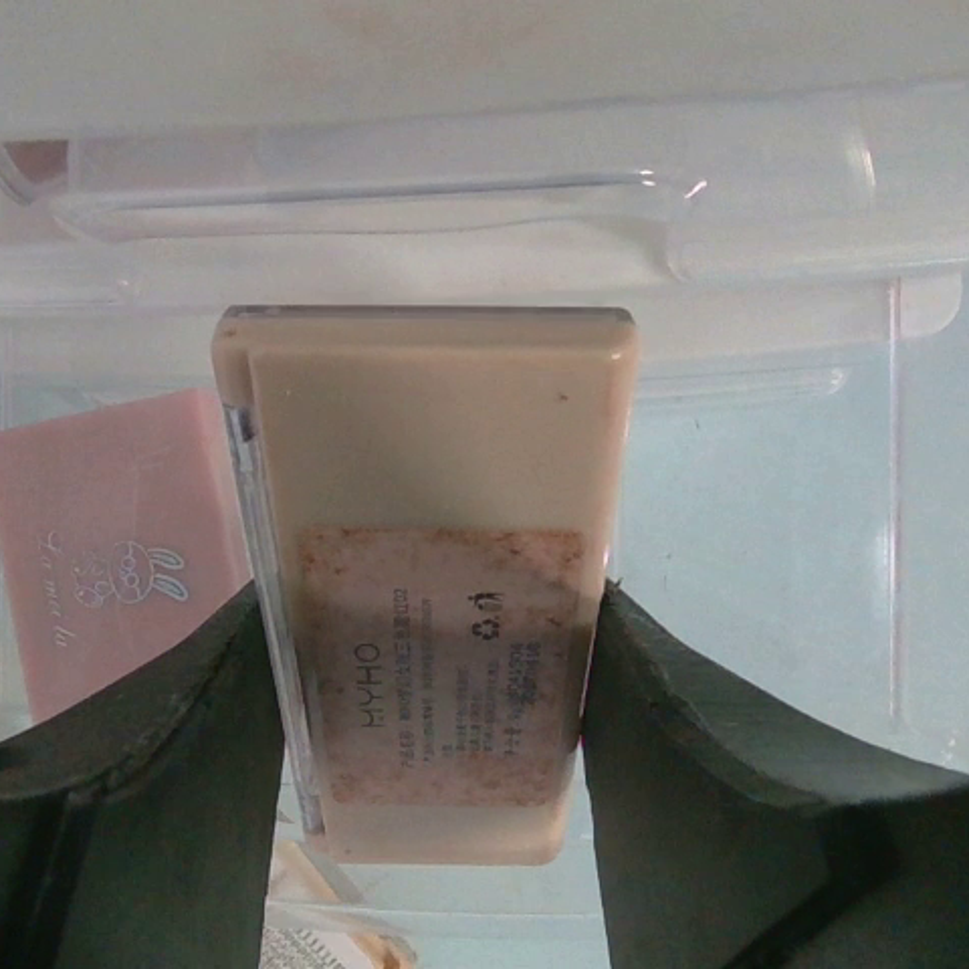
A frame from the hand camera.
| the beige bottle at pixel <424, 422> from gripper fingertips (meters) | 0.058 |
